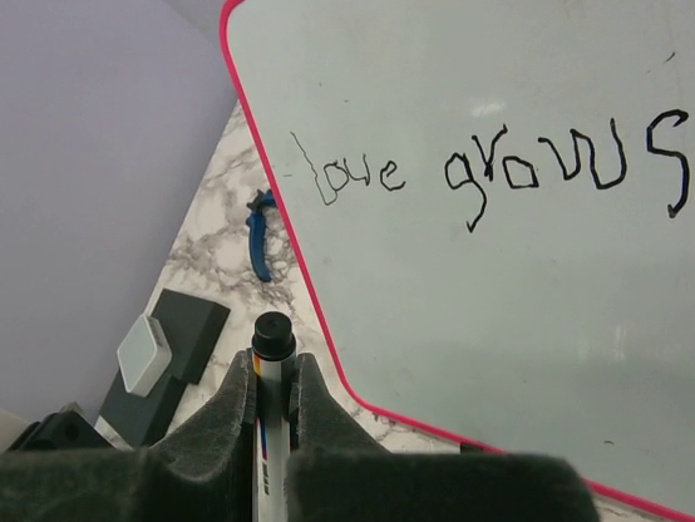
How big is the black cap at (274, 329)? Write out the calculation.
Real size ≈ 1.1 cm
Endpoints: (274, 311), (274, 359)
Size in the image = 359 - 311 = 48 px
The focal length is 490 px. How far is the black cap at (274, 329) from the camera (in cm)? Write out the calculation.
Depth = focal length * real size / size in the image = 490 * 1.1 / 48 = 11.2 cm
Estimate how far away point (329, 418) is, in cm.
9.5
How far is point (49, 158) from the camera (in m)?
0.72
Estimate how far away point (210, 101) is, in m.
0.88
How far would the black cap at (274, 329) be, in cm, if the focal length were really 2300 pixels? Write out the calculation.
Depth = focal length * real size / size in the image = 2300 * 1.1 / 48 = 52.7 cm
